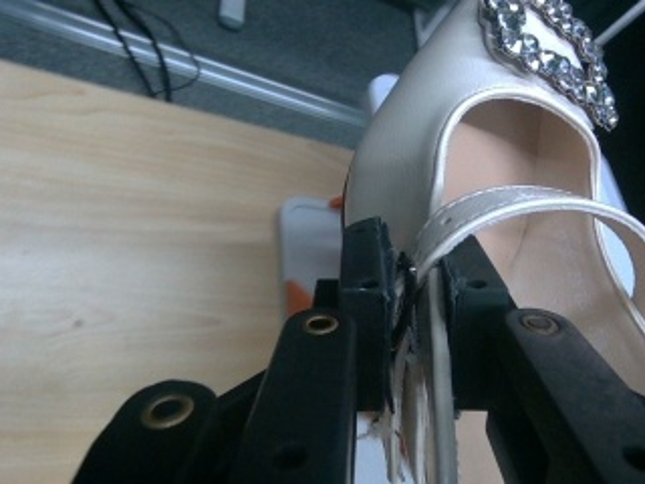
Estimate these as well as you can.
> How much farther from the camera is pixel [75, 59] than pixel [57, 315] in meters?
About 0.786 meters
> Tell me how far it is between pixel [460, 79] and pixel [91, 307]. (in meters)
About 0.281 meters
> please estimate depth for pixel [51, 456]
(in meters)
About 0.272 meters
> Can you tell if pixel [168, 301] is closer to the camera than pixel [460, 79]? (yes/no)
No
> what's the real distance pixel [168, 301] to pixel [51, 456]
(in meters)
About 0.114 meters
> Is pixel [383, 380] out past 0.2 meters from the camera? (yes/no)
No
